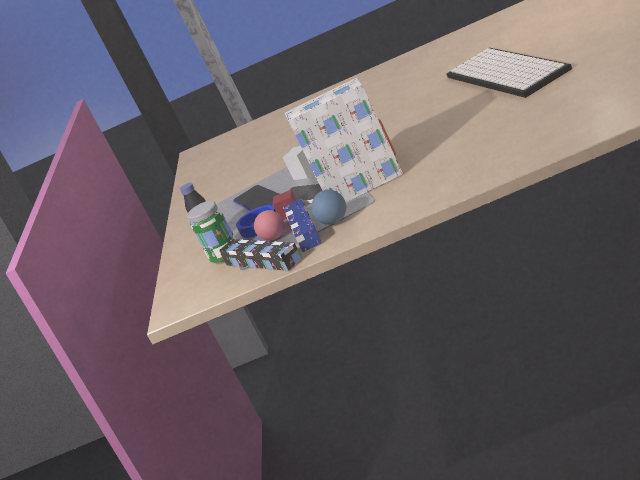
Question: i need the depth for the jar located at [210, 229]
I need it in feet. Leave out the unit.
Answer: 9.3

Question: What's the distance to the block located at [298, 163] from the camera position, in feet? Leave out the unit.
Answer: 10.1

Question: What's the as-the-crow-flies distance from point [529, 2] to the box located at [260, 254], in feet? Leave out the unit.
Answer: 3.9

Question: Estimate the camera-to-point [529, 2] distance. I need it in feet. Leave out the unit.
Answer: 11.5

